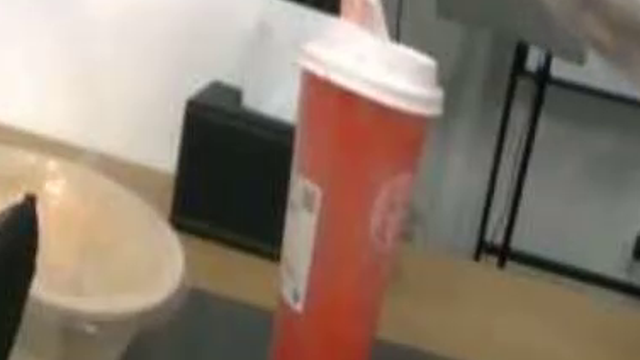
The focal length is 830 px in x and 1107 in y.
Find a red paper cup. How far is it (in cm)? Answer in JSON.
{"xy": [372, 97], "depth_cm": 43.9}
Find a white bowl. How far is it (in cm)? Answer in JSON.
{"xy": [112, 258], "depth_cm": 55.0}
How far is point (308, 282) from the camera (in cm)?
47.5
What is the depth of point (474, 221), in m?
3.294
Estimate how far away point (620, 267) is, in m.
3.172
